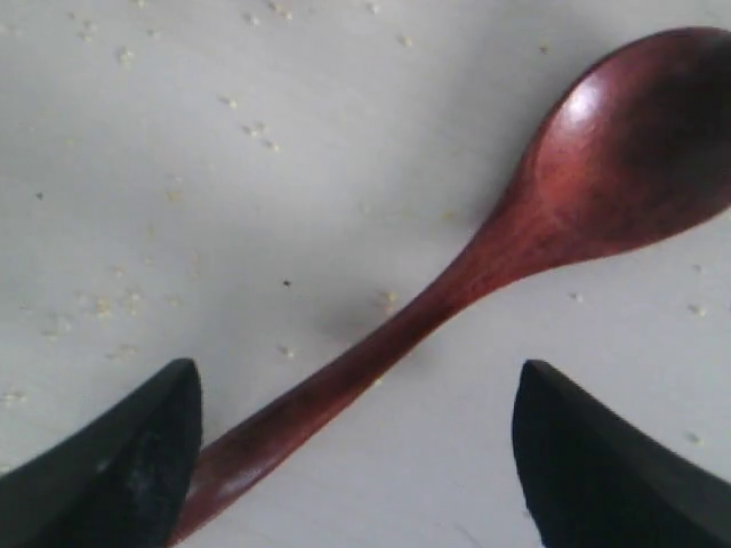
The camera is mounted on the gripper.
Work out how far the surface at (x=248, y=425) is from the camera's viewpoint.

Approx. 13.2 cm

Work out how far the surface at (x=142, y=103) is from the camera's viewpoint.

Approx. 13.8 cm

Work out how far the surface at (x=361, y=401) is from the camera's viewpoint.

Approx. 14.1 cm

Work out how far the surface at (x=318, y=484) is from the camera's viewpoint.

Approx. 14.3 cm

